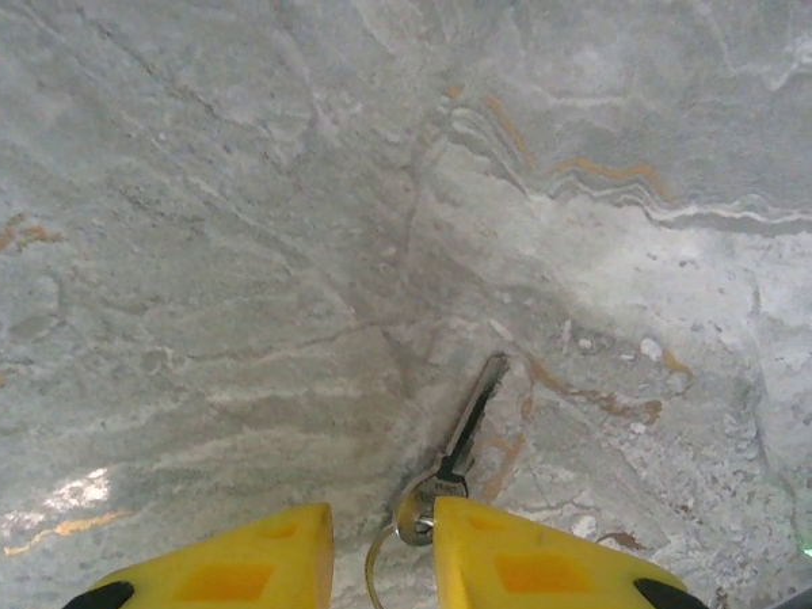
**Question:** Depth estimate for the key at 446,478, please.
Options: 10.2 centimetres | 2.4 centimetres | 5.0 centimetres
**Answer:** 10.2 centimetres

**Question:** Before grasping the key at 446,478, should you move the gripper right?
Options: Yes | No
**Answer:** Yes

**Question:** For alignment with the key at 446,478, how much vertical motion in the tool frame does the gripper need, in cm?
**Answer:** up 0.2 centimetres

